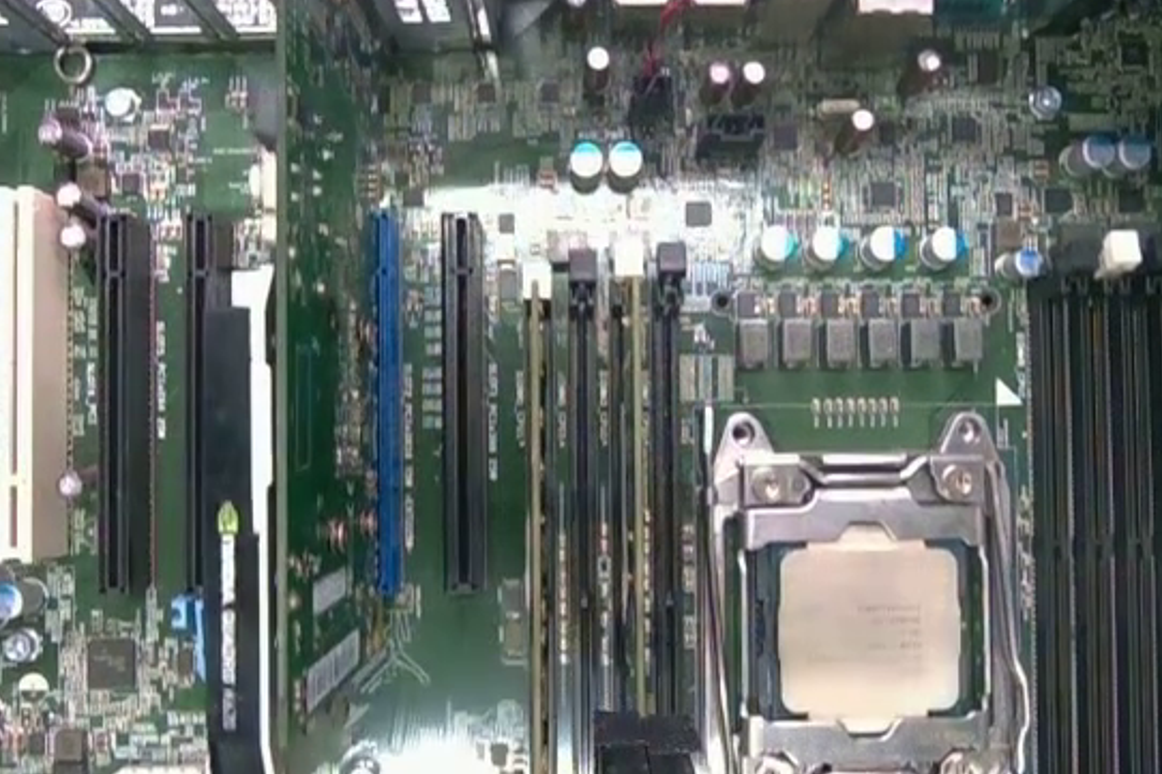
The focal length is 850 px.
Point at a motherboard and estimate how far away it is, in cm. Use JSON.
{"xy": [393, 414], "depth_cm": 20.4}
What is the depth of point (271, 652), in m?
0.14
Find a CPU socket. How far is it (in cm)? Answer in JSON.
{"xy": [875, 682], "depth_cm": 20.1}
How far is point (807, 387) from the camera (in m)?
0.21
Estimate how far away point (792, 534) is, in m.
0.20
